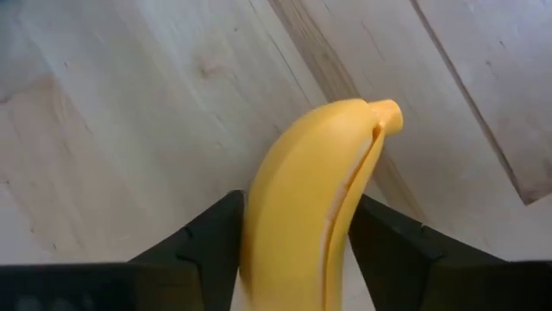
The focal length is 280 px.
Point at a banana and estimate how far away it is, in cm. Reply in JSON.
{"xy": [319, 162], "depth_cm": 7.8}
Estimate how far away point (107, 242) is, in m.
0.116
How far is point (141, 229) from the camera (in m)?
0.114
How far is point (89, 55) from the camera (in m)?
0.108
